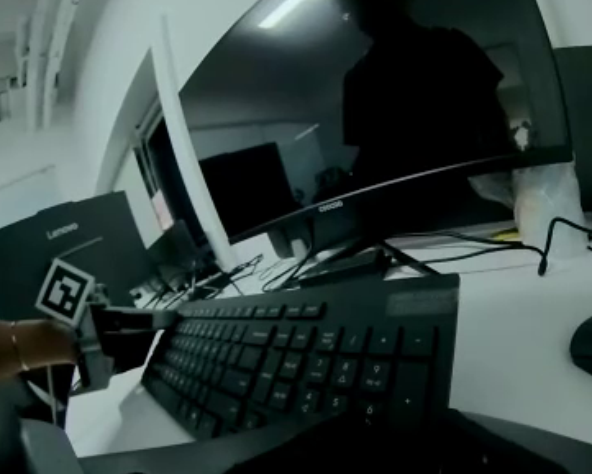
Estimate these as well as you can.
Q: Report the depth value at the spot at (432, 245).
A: Around 0.340 meters.
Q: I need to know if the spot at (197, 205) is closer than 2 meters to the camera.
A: Yes.
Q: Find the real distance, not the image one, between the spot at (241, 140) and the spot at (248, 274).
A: Estimated: 0.387 meters.
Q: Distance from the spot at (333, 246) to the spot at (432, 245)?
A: The distance is about 0.221 meters.
